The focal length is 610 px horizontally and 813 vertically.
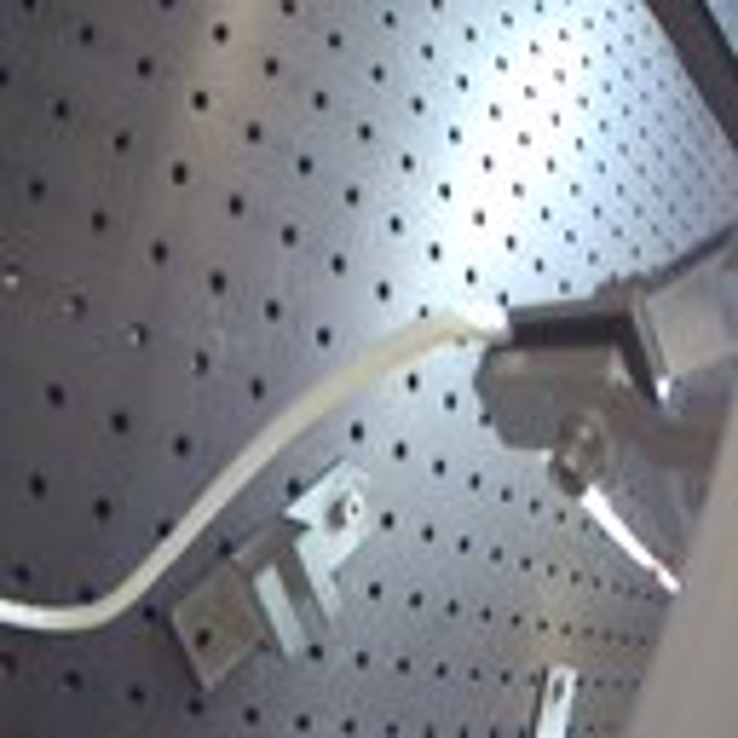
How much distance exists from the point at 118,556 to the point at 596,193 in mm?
319

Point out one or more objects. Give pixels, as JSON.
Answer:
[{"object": "cable", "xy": [245, 464]}]

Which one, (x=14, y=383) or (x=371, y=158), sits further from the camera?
(x=371, y=158)

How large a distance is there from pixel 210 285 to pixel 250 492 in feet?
0.20

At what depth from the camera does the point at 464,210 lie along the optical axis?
299 millimetres

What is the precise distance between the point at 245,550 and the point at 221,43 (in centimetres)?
16.2

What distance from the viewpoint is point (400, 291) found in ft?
0.90

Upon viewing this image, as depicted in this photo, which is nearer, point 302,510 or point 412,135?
point 302,510

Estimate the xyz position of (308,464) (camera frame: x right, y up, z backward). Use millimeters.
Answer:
(-27, -28, -248)

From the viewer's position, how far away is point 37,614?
17.9 centimetres

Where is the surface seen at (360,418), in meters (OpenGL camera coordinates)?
(-0.006, -0.014, -0.262)

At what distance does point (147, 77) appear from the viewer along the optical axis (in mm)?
225

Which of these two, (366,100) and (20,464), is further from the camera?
(366,100)

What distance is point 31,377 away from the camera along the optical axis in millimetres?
185

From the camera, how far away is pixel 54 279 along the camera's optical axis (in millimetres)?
190

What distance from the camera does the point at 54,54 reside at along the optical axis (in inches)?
7.38

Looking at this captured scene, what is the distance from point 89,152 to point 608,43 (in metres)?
0.35

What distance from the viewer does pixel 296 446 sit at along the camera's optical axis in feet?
0.80
